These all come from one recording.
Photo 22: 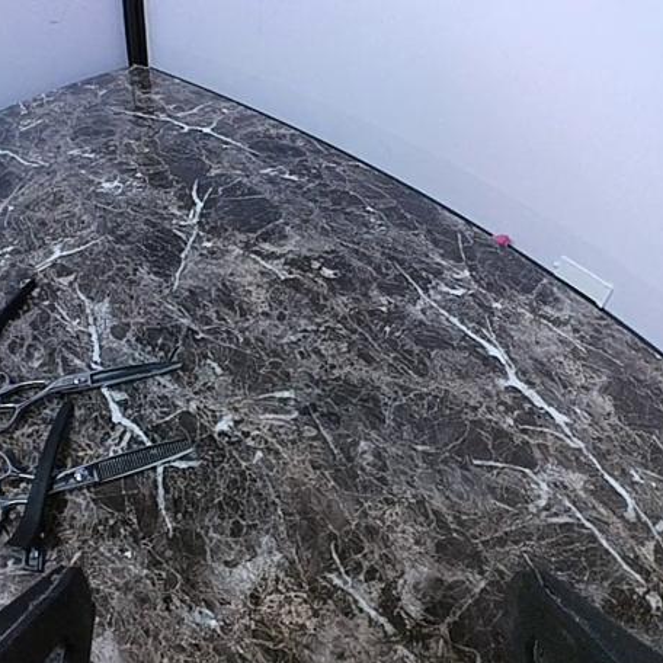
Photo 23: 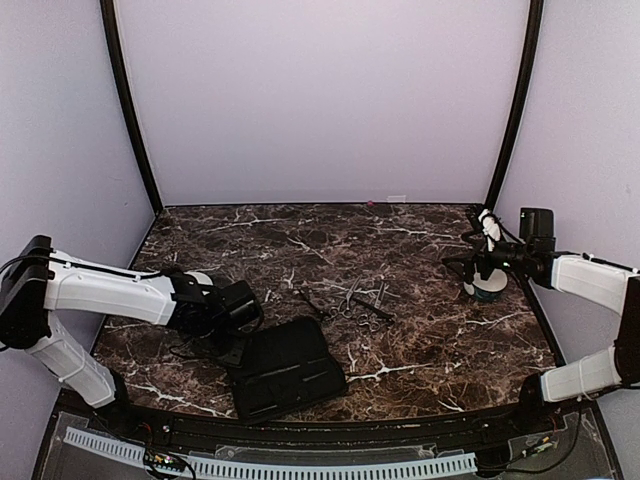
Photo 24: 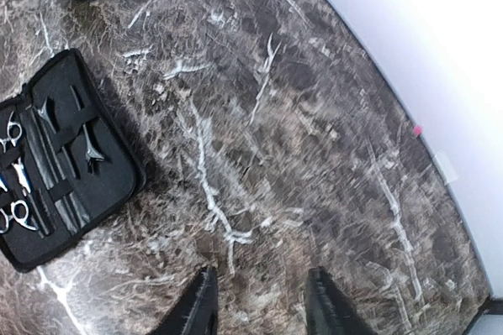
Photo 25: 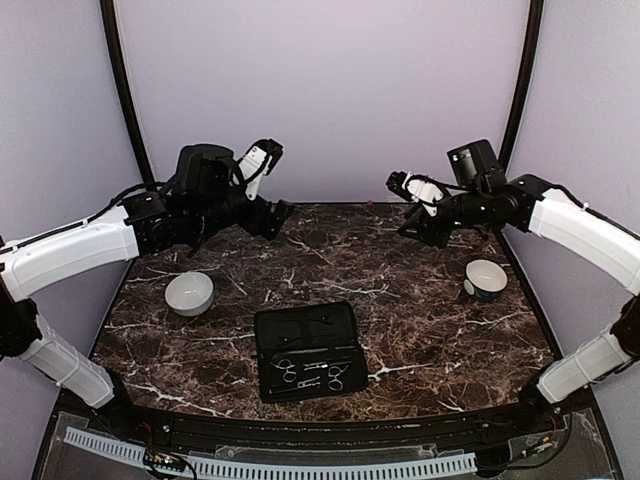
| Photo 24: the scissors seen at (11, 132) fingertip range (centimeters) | 37.6 |
